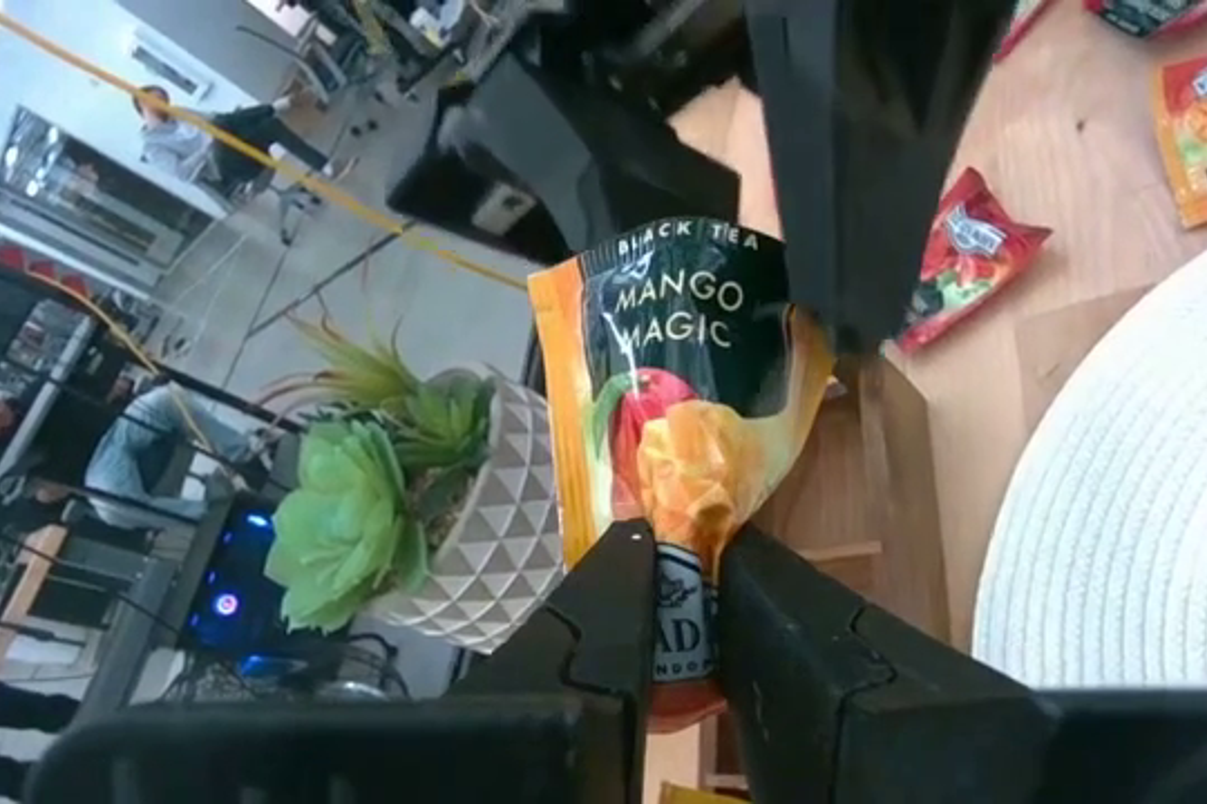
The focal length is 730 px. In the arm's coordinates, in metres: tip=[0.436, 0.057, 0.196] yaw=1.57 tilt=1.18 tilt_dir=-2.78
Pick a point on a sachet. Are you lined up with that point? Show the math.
Sachet: pixel (691, 499)
Spot straight below the gripper: (671, 535)
Gap right in the picture ≈ 0.013 m
Gap up in the picture ≈ -0.005 m (measured parallel to the ground, though from here the point appears above the landing spot)
Picture right, in the arm's axes = (cos(yaw), sin(yaw)) = (cos(1.57), sin(1.57)) = (0.001, 1.000)
Picture up, in the arm's axes = (-sin(yaw), cos(yaw)) = (-1.000, 0.001)
Move = gap right × picture right + gap up × picture up = 0.013 × (0.001, 1.000) + (-0.005) × (-1.000, 0.001) = (0.005, 0.013) m
New position = tip + move = (0.436, 0.057) + (0.005, 0.013) = (0.441, 0.070) m
Distance to move = √(0.005² + 0.013²) = 0.014 m
Lined up (within 0.02 m)? 0.014 < 0.02, so yes
